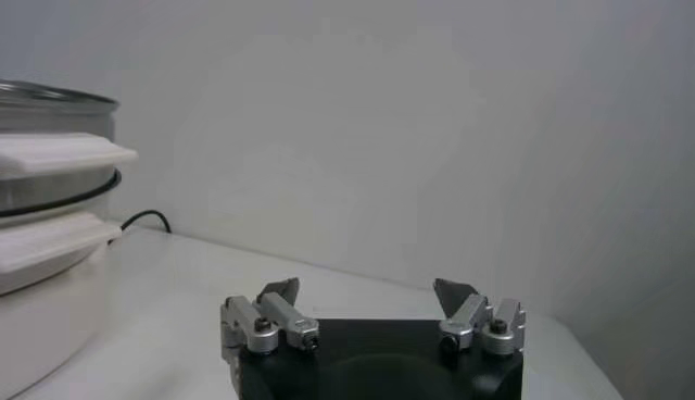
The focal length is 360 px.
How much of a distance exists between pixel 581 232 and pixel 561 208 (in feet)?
0.15

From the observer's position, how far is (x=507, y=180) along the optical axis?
1.638 feet

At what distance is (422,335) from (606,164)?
46.0 centimetres

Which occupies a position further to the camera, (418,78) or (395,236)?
(395,236)

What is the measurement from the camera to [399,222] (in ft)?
1.76

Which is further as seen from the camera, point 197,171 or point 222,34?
point 197,171

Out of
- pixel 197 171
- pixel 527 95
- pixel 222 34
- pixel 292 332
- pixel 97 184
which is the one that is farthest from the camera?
pixel 197 171

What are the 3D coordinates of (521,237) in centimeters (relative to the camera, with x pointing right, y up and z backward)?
(24.7, -5.2, -51.3)

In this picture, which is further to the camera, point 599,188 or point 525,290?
point 525,290

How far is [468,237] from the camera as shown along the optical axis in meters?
0.53

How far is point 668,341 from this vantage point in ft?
1.69

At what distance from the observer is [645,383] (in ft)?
1.75

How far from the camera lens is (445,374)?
0.13m

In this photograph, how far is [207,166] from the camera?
57.1cm

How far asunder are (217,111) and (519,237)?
0.49m

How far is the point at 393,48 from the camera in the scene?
0.49 meters

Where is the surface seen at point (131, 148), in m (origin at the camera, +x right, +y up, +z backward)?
(-0.366, 0.089, -0.589)

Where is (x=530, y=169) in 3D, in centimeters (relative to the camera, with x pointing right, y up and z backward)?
(24.8, 4.5, -49.1)

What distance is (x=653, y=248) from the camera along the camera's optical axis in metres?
0.49

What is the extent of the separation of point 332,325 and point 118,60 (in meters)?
0.61

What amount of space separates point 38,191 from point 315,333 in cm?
23.0

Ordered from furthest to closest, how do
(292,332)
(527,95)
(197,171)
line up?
(197,171) > (527,95) > (292,332)

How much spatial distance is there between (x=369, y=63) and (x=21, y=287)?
0.44m
